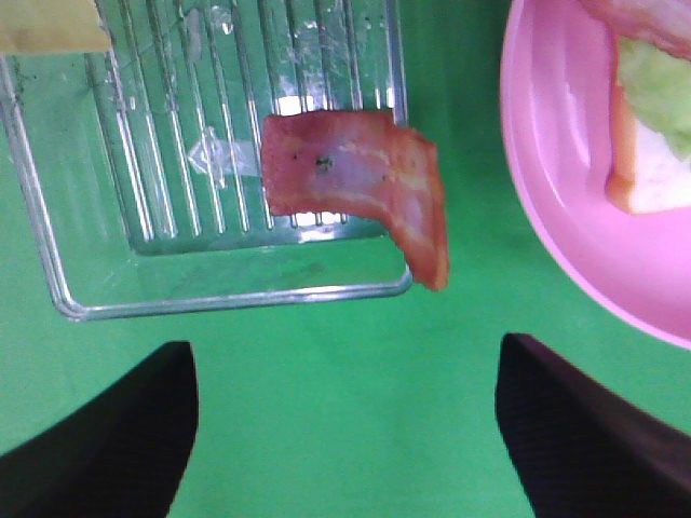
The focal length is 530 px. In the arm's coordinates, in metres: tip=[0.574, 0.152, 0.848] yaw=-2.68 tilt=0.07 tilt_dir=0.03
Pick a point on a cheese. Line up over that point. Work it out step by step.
Cheese: at (35, 26)
Going straight down, the gripper lands at: (355, 220)
Offset right in the picture ≈ -0.110 m
Offset up in the picture ≈ 0.074 m
Picture right, in the arm's axes = (cos(yaw), sin(yaw)) = (cos(-2.68), sin(-2.68)) = (-0.895, -0.445)
Picture up, in the arm's axes = (-sin(yaw), cos(yaw)) = (0.445, -0.895)
Move = offset right * picture right + offset up * picture up = -0.110 * (-0.895, -0.445) + 0.074 * (0.445, -0.895) = (0.131, -0.017) m
Goal = tip + move = (0.574, 0.152) + (0.131, -0.017) = (0.705, 0.135) m
Length of the move = sqrt(0.131^2 + (-0.017)^2) = 0.132 m
Lined up already (within 0.02 m)? 0.132 >= 0.02, so no
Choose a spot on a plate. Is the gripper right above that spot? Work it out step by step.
Plate: at (629, 261)
Going straight down, the gripper lands at: (355, 220)
Offset right in the picture ≈ 0.113 m
Offset up in the picture ≈ -0.009 m
Picture right, in the arm's axes = (cos(yaw), sin(yaw)) = (cos(-2.68), sin(-2.68)) = (-0.895, -0.445)
Picture up, in the arm's axes = (-sin(yaw), cos(yaw)) = (0.445, -0.895)
Move = offset right * picture right + offset up * picture up = 0.113 * (-0.895, -0.445) + (-0.009) * (0.445, -0.895) = (-0.105, -0.042) m
Goal = tip + move = (0.574, 0.152) + (-0.105, -0.042) = (0.469, 0.110) m
Length of the move = sqrt((-0.105)^2 + (-0.042)^2) = 0.113 m
Lined up (within 0.02 m)? 0.113 >= 0.02, so no
